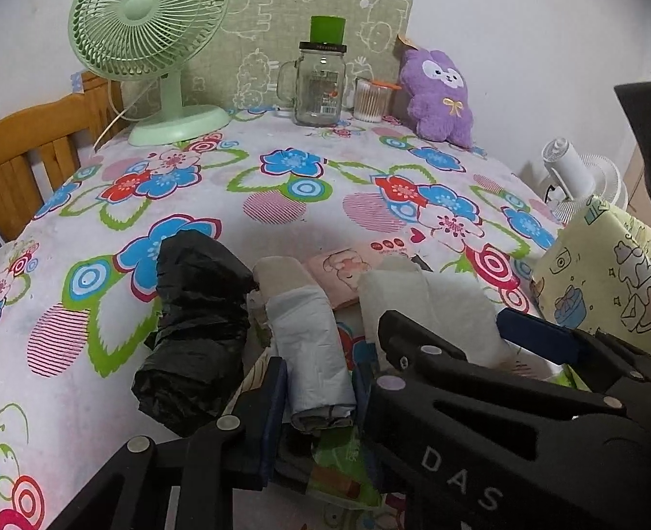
### The worktop at pixel (209, 187) closer than the surface at (238, 84)? Format: JSON
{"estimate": true}

### Tell me the distance between the worktop at pixel (209, 187) and the surface at (300, 230). (Unit: cm) Format: JSON
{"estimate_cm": 11.1}

### Depth to the crumpled black plastic bag roll at pixel (193, 331), please. (Unit: cm) Format: JSON
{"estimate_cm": 11.8}

### What's the z-distance of the surface at (481, 201) from the camera in cm? Format: JSON
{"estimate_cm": 31.2}

### Could you estimate how far the surface at (475, 250) is from the camera in cm? Format: JSON
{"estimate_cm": 23.4}

